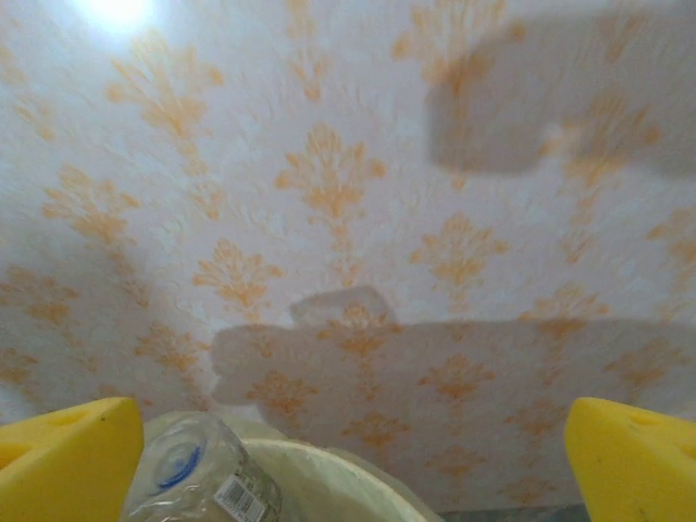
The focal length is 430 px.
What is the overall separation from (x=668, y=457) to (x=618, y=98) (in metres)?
0.194

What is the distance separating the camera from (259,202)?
0.245 m

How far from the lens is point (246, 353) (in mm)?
321

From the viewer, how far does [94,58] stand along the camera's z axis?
20.0 centimetres

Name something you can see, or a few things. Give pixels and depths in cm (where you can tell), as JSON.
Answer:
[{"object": "back wall", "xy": [348, 196], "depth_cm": 24.1}, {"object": "clear bottle", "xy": [201, 481]}]

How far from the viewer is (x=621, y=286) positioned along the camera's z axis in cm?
27.5

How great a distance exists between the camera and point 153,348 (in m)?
0.320

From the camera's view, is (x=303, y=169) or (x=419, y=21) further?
(x=303, y=169)

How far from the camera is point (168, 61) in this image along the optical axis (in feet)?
0.658

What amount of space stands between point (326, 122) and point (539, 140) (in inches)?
4.35

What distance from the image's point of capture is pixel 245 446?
0.231 m

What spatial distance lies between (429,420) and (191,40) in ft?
1.077

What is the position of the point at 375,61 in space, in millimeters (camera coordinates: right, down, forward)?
(11, -92, 198)

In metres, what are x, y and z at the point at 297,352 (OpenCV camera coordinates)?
(-0.041, 0.072, 0.320)

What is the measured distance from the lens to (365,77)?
20.3cm

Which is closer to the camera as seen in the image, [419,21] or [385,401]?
[419,21]

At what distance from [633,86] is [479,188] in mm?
85
